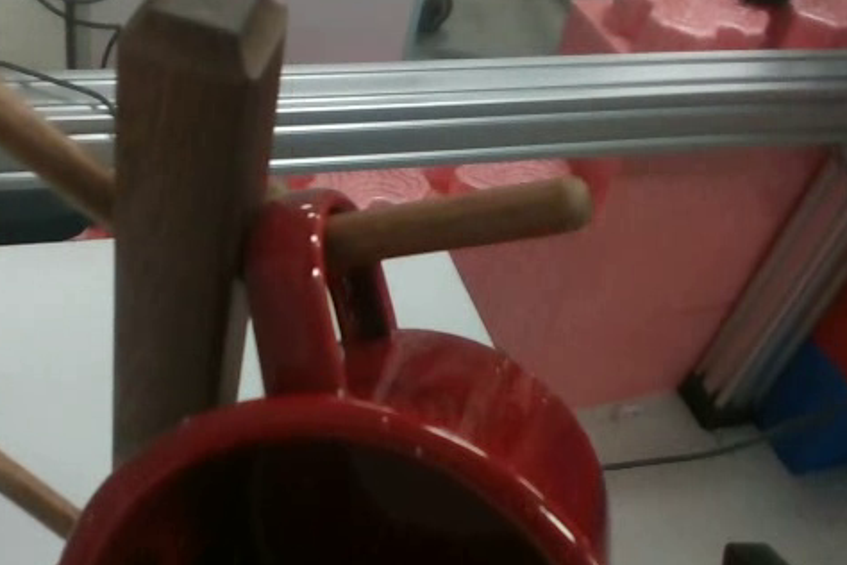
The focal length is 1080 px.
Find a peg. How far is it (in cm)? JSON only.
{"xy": [461, 219], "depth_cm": 17.8}
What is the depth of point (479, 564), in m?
0.236
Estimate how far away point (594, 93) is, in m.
0.863
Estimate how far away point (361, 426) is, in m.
0.166
